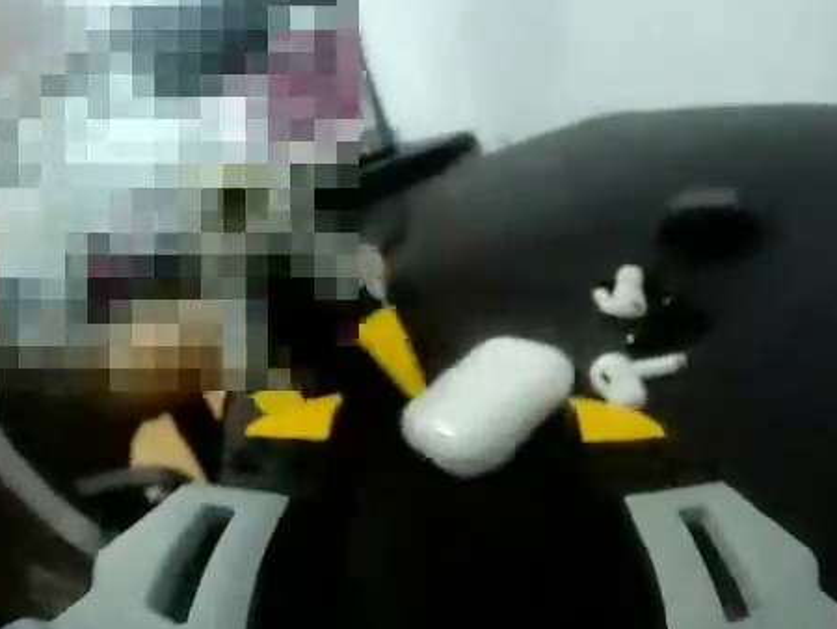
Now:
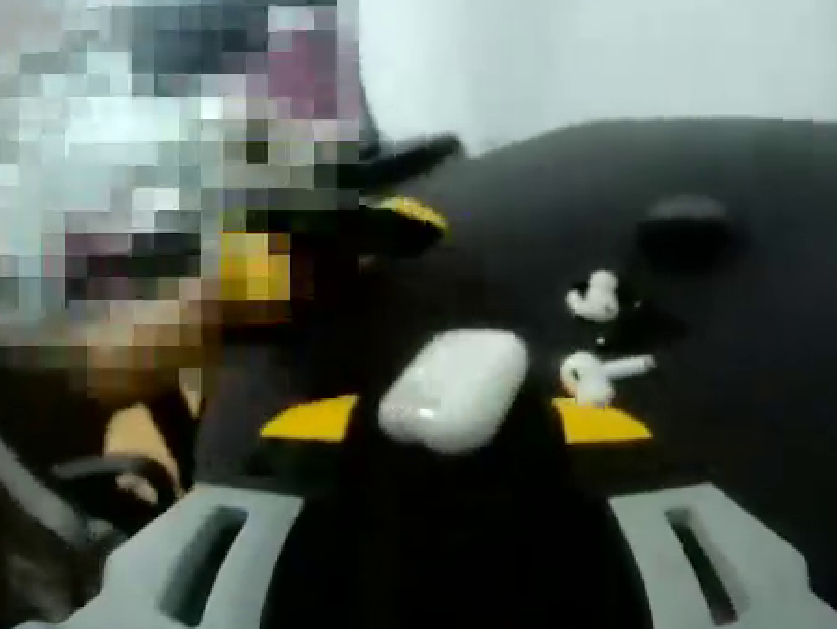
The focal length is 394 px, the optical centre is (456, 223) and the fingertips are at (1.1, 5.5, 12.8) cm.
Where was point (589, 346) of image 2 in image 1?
[619, 345]
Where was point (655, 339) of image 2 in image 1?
[686, 335]
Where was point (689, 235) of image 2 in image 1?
[715, 225]
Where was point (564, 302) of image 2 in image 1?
[592, 300]
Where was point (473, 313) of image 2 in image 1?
[500, 315]
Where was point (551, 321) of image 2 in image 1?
[579, 320]
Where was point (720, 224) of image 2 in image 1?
[745, 212]
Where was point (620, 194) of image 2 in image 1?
[640, 187]
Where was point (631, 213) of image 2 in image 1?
[653, 205]
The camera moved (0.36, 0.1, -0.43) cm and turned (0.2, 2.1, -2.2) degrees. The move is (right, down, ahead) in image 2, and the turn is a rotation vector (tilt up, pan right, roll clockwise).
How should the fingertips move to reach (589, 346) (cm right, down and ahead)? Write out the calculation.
Same point in image 1: (619, 345)
Lens distortion: too large to triangulate
Estimated depth ≈ 15.1 cm
Right of the camera ≈ 5.5 cm
Down from the camera ≈ 5.1 cm
Offset = (right, down, depth) − fingertips = (5.5, 5.1, 15.1) − (1.1, 5.5, 12.8) = (4.4, -0.4, 2.3) cm
If I closed now, would that point be between the fingertips? no
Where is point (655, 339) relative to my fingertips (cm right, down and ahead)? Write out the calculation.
Same point in image 1: (686, 335)
Lens distortion: too large to triangulate
Estimated depth ≈ 14.0 cm
Right of the camera ≈ 8.1 cm
Down from the camera ≈ 4.7 cm
Offset = (right, down, depth) − fingertips = (8.1, 4.7, 14.0) − (1.1, 5.5, 12.8) = (7.0, -0.8, 1.2) cm
If I closed now, would that point be between the fingertips? no
